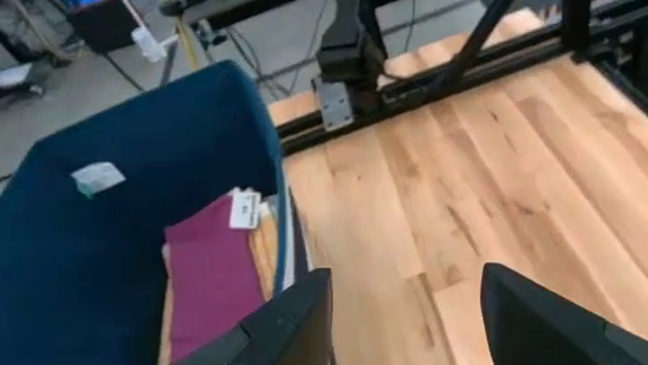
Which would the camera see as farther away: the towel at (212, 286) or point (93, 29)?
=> Point (93, 29).
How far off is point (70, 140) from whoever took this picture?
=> Roughly 55.3 centimeters.
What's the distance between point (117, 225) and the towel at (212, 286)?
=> Roughly 16.0 centimeters.
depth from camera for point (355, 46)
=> Roughly 67.9 centimeters.
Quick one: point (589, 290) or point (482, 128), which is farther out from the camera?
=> Point (482, 128).
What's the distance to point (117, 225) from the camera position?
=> Roughly 60.9 centimeters.
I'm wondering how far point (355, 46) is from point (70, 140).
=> Roughly 39.5 centimeters.
